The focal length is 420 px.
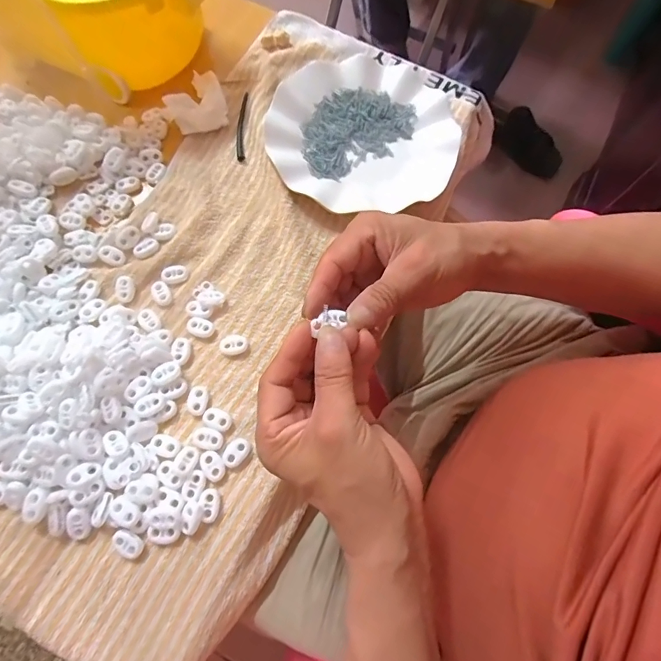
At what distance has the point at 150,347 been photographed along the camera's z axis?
0.32m

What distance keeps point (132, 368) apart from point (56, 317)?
81 millimetres

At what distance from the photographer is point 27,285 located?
335 mm

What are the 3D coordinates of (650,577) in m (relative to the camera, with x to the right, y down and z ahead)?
(0.154, 0.119, 0.207)

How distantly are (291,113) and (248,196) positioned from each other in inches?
3.84

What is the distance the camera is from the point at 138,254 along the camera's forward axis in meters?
0.36

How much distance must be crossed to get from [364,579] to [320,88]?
42.6 cm

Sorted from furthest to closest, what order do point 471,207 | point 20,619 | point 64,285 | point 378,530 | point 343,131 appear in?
1. point 471,207
2. point 343,131
3. point 64,285
4. point 20,619
5. point 378,530

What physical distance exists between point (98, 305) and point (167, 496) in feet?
0.54

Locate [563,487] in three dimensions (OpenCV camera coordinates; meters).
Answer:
(0.145, 0.098, 0.265)

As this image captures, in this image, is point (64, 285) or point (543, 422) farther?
point (64, 285)

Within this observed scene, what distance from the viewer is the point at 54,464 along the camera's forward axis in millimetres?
291

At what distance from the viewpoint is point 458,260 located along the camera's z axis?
279 millimetres

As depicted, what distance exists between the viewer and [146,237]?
36.4cm

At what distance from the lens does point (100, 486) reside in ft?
0.96

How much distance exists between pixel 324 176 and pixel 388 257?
0.15m

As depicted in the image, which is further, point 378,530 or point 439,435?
point 439,435

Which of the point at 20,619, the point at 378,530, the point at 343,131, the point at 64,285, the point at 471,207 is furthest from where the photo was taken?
the point at 471,207

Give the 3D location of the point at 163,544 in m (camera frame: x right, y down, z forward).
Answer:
(-0.116, 0.148, 0.291)

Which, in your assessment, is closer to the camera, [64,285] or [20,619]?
[20,619]

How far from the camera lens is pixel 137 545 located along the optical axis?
28.9cm

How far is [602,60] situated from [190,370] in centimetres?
161.9

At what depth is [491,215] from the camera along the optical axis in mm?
1073
